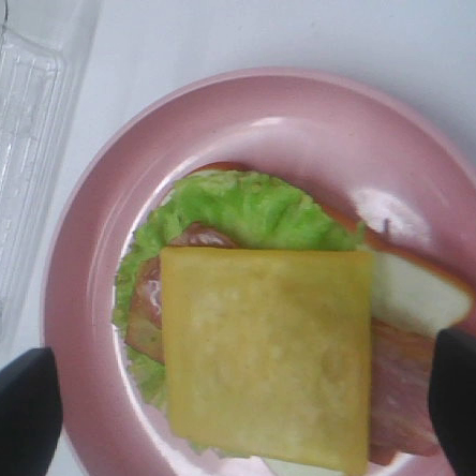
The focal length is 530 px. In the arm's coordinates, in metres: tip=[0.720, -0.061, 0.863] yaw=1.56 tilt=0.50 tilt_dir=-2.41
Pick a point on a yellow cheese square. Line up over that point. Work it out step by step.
Yellow cheese square: at (267, 327)
Spot straight below the gripper: (308, 323)
Error right in the image ≈ -0.016 m
Error up in the image ≈ -0.003 m
Image right, in the arm's axes = (cos(yaw), sin(yaw)) = (cos(1.56), sin(1.56)) = (0.011, 1.000)
Image up, in the arm's axes = (-sin(yaw), cos(yaw)) = (-1.000, 0.011)
Move = error right · image right + error up · image up = -0.016 · (0.011, 1.000) + (-0.003) · (-1.000, 0.011) = (0.003, -0.016) m
Goal = tip + move = (0.720, -0.061) + (0.003, -0.016) = (0.723, -0.077) m
Distance to move = √(0.003² + (-0.016)²) = 0.016 m
Lined up before moving (within 0.02 m)? 0.016 < 0.02, so yes
